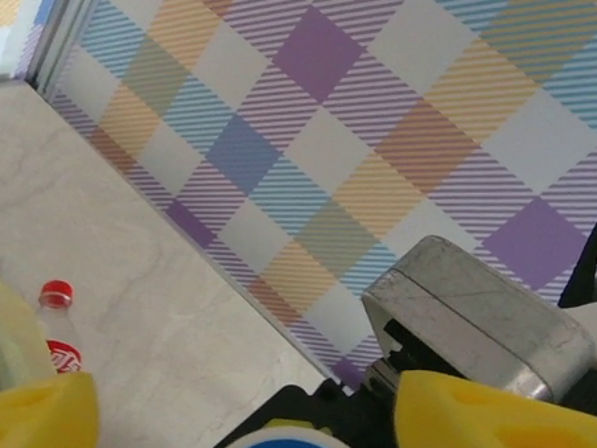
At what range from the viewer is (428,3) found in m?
0.587

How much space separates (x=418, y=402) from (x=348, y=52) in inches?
23.56

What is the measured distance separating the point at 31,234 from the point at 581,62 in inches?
24.48

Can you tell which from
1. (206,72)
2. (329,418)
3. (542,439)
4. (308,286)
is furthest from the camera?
(308,286)

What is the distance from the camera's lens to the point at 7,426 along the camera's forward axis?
0.067 metres

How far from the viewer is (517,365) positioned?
0.333ft

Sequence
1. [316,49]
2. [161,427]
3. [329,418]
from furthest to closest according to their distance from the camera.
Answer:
[316,49] → [161,427] → [329,418]

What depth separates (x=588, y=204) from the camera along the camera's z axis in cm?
61.1

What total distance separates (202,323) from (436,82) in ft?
1.312

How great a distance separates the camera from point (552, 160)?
60.6 cm

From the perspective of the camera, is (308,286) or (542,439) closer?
(542,439)

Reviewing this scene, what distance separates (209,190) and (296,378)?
29.6cm

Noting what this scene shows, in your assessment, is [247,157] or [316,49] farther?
[247,157]

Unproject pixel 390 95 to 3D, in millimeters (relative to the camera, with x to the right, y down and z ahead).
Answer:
(110, -156, 638)

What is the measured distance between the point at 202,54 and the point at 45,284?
1.247ft

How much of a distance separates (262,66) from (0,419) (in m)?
0.652

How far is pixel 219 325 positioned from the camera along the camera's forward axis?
65.2 centimetres

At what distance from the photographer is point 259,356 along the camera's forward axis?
66.2cm

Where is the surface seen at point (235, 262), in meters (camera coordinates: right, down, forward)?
(-0.098, 0.059, 0.801)

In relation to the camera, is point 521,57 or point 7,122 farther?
point 7,122

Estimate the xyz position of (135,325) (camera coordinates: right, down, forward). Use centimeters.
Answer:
(-18.3, 11.4, 57.0)

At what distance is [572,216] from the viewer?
2.039 feet

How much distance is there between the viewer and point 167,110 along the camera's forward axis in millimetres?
746
